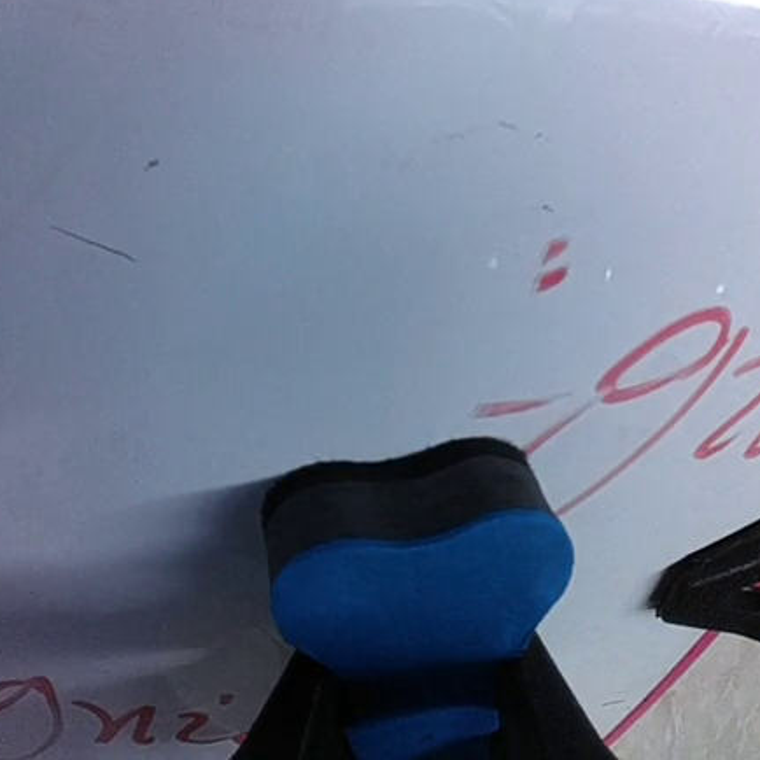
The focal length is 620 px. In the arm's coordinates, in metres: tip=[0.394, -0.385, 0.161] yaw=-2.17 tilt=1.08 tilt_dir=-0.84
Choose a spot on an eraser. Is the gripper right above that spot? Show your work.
Eraser: pixel (417, 559)
Spot straight below the gripper: (417, 647)
Gap right in the image ~ -0.014 m
Gap up in the image ~ 0.008 m
Image right, in the arm's axes = (cos(yaw), sin(yaw)) = (cos(-2.17), sin(-2.17)) = (-0.564, -0.826)
Image up, in the arm's axes = (-sin(yaw), cos(yaw)) = (0.826, -0.564)
Move = gap right * image right + gap up * image up = -0.014 * (-0.564, -0.826) + 0.008 * (0.826, -0.564) = (0.015, 0.007) m
Target = tip + move = (0.394, -0.385) + (0.015, 0.007) = (0.409, -0.378) m
Distance to move = sqrt(0.015**2 + 0.007**2) = 0.017 m
Lined up (within 0.02 m)? 0.017 < 0.02, so yes
